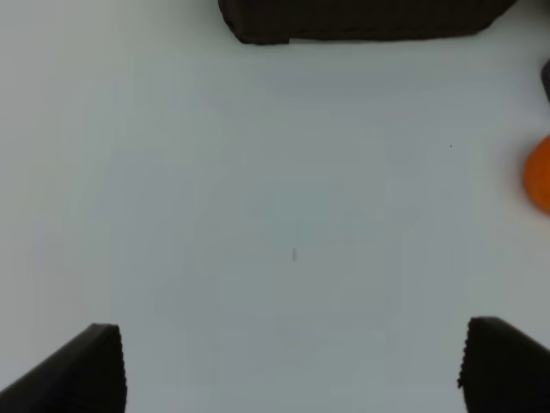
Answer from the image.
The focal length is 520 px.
- Please report the distance between the lens and the spot at pixel (x=112, y=165). Give it in centimeters.
- Somewhere near 42.7 cm.
- Identify whichever of the spot at pixel (x=329, y=43) and the spot at pixel (x=196, y=256) lies farther from the camera.
- Probably the spot at pixel (x=329, y=43).
- Find the distance between the brown basket @ (x=361, y=20) and the camera. Give it in centimeters.
- 44.3 cm or so.
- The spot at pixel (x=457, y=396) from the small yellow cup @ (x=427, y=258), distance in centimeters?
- This image doesn't seem to have a small yellow cup in it.
